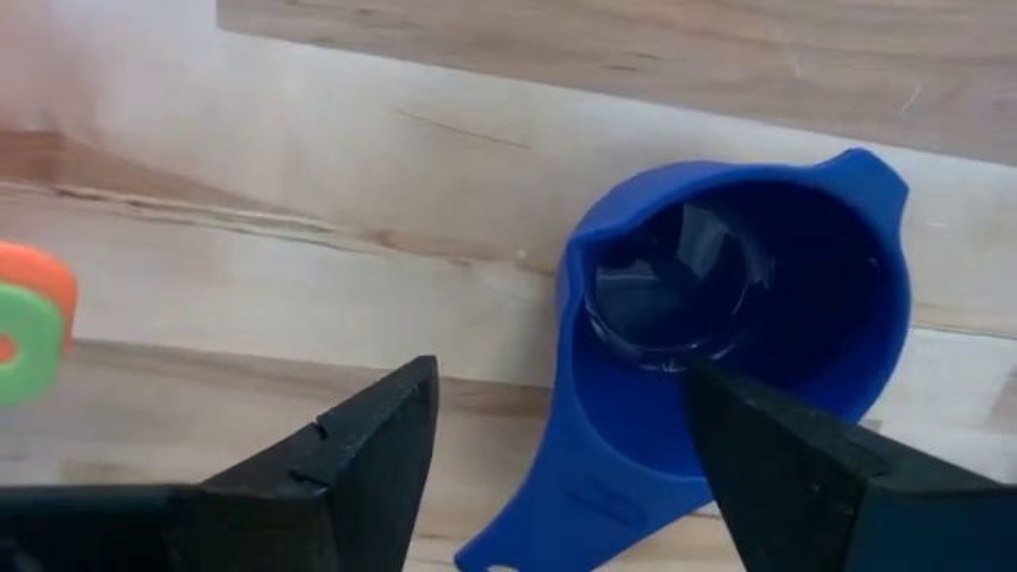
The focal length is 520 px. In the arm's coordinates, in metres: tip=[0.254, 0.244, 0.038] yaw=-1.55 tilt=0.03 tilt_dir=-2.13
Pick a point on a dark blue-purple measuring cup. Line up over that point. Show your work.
Dark blue-purple measuring cup: pixel (733, 261)
Spot straight below the gripper: (568, 373)
Error right in the picture ~ 0.052 m
Error up in the picture ~ 0.010 m
Picture right, in the arm's axes = (cos(yaw), sin(yaw)) = (cos(-1.55), sin(-1.55)) = (0.021, -1.000)
Picture up, in the arm's axes = (-sin(yaw), cos(yaw)) = (1.000, 0.021)
Move = error right * picture right + error up * picture up = 0.052 * (0.021, -1.000) + 0.010 * (1.000, 0.021) = (0.011, -0.052) m
Goal = tip + move = (0.254, 0.244) + (0.011, -0.052) = (0.265, 0.192) m
Length of the move = sqrt(0.011**2 + (-0.052)**2) = 0.053 m
Lined up to begin with (within 0.02 m)? 0.053 >= 0.02, so no
